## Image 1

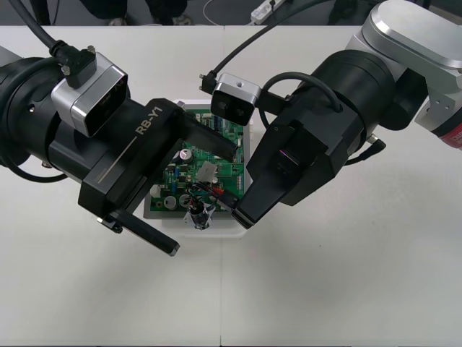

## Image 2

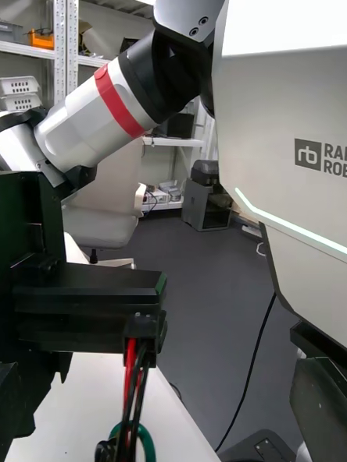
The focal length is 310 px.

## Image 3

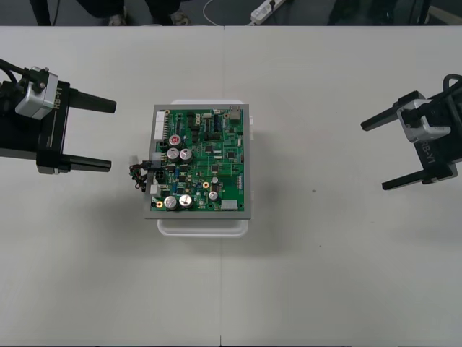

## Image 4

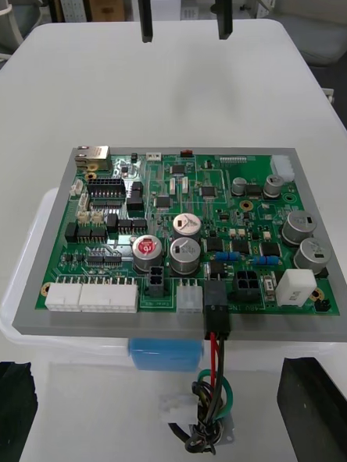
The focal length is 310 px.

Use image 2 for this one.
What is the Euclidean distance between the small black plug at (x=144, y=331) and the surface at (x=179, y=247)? 2.79 meters
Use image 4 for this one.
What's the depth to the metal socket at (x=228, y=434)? I'd estimate 0.23 meters.
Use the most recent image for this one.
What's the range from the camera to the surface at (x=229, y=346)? 0.20 meters or so.
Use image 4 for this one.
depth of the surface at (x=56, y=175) Close to 0.48 meters.
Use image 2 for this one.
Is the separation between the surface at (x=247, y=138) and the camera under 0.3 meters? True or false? true
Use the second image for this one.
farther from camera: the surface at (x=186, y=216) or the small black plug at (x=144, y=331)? It's the surface at (x=186, y=216).
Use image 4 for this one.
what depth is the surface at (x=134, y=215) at The depth is 0.22 meters.
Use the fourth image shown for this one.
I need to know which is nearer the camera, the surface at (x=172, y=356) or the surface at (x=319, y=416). The surface at (x=319, y=416) is nearer.
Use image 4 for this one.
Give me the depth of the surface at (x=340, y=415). 0.08 meters.
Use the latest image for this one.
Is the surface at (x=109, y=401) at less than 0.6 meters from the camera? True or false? true
